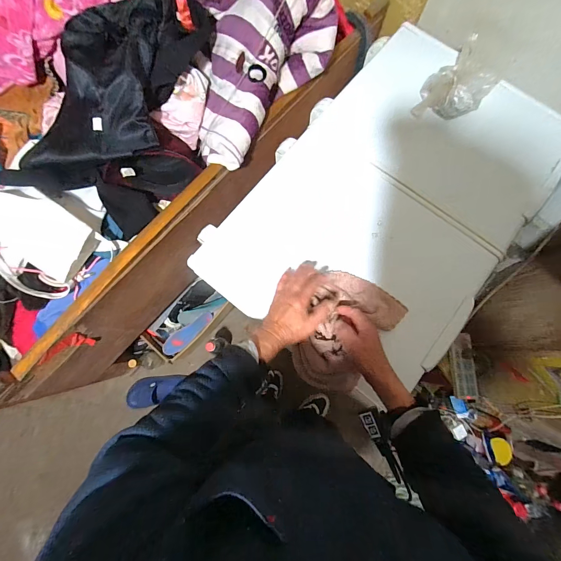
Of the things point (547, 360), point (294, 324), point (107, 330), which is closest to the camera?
point (294, 324)

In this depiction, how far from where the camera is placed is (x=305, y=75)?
2.538 ft

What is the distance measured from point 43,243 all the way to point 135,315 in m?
0.302

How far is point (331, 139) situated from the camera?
68.5 cm

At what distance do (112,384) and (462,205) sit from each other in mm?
1444

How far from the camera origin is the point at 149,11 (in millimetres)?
670

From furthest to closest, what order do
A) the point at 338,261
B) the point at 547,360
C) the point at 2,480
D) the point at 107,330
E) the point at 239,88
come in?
the point at 2,480 > the point at 547,360 > the point at 107,330 > the point at 239,88 > the point at 338,261

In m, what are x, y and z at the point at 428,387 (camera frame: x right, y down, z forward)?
(0.693, 0.500, 1.405)

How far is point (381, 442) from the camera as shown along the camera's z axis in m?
0.465

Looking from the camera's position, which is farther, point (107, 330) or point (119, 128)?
point (107, 330)

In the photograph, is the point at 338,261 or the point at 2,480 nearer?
the point at 338,261

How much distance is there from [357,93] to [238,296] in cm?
55.2

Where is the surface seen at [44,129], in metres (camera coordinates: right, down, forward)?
(-0.669, -0.429, 0.854)

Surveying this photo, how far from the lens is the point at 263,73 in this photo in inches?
27.16

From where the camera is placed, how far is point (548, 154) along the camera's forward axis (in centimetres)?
68.2

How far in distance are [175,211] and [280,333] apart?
41.8 cm

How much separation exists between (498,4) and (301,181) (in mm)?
631

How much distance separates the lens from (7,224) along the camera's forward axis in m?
0.766

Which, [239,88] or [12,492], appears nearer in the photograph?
[239,88]

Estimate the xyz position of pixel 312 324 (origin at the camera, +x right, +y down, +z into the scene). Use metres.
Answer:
(0.056, 0.076, 0.525)

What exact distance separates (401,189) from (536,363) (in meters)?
0.774

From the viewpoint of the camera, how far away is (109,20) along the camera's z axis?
0.693 metres

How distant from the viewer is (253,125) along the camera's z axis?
71.1 cm
